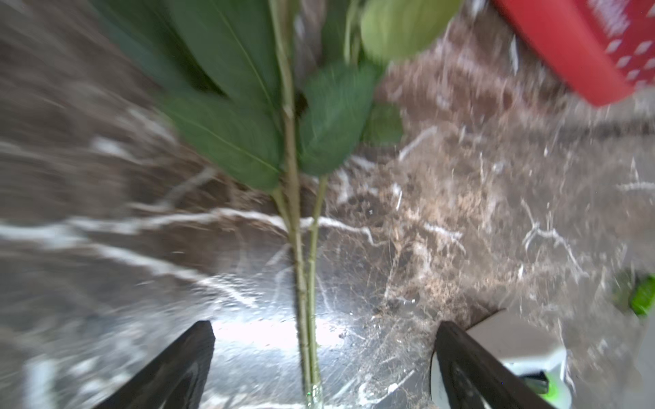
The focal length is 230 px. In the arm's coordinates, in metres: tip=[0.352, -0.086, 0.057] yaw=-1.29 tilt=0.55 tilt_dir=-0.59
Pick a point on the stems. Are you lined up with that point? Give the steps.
Stems: pixel (300, 284)
Where the gripper would land: (288, 281)
Gap right in the picture ≈ 0.007 m
Gap up in the picture ≈ -0.003 m
Picture right, in the arm's axes = (cos(yaw), sin(yaw)) = (cos(-1.29), sin(-1.29)) = (0.277, -0.961)
Picture up, in the arm's axes = (-sin(yaw), cos(yaw)) = (0.961, 0.277)
Move = gap right × picture right + gap up × picture up = 0.007 × (0.277, -0.961) + (-0.003) × (0.961, 0.277) = (-0.001, -0.008) m
New position = tip + move = (0.352, -0.086) + (-0.001, -0.008) = (0.351, -0.094) m
Distance to move = √((-0.001)² + (-0.008)²) = 0.008 m
Lined up (within 0.02 m)? 0.008 < 0.02, so yes
